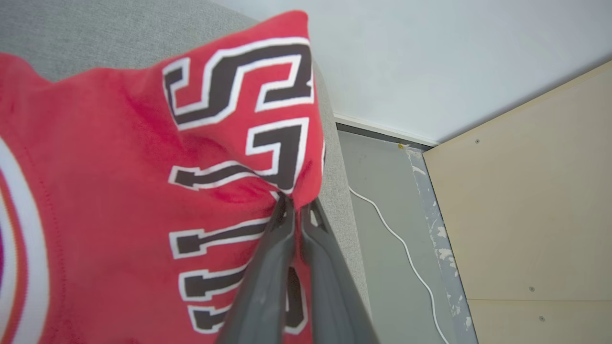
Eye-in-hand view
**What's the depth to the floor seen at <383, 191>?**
Approximately 31.6 inches.

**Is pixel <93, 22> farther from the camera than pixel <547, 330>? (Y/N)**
N.

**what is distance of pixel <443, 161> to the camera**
Approximately 34.1 inches.

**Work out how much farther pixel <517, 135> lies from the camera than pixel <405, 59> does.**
Approximately 4.9 inches.

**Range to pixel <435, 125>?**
Approximately 29.9 inches.

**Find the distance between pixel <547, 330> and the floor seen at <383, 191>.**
Approximately 21.7 inches.

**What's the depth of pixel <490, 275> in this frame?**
Approximately 26.9 inches.

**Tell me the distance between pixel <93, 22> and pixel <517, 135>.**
Approximately 35.9 inches.

